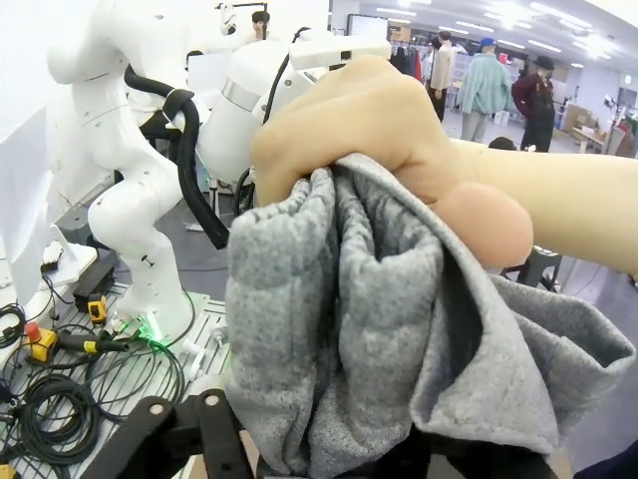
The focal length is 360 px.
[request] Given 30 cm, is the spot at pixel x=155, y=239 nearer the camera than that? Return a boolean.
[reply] false
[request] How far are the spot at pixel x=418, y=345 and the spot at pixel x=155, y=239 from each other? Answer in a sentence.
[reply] The distance of the spot at pixel x=418, y=345 from the spot at pixel x=155, y=239 is about 71 cm.
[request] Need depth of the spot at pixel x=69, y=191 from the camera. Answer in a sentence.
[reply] The camera sees the spot at pixel x=69, y=191 at a depth of 267 cm.
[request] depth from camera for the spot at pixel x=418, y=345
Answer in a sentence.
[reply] In camera coordinates, the spot at pixel x=418, y=345 has a depth of 8 cm.
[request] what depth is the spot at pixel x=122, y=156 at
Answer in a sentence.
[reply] Seen from the camera, the spot at pixel x=122, y=156 lies at a depth of 62 cm.
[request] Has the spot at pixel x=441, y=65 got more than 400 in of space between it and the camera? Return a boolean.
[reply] false
